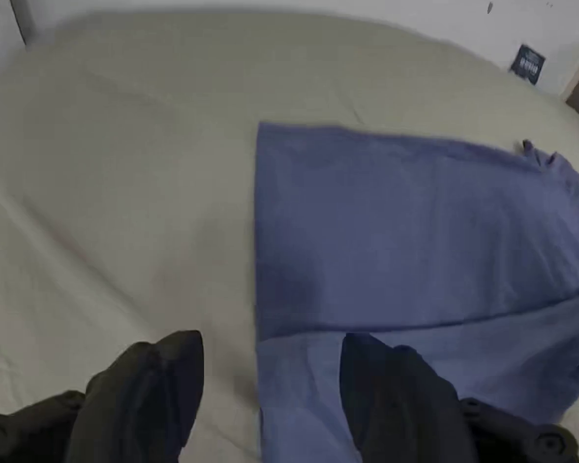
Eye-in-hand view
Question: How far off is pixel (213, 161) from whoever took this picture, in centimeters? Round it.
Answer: 27

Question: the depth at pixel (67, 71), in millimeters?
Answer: 356

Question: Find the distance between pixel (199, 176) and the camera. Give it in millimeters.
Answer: 260

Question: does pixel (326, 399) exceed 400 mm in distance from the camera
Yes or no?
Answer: no

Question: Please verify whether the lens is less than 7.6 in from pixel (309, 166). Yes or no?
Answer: no

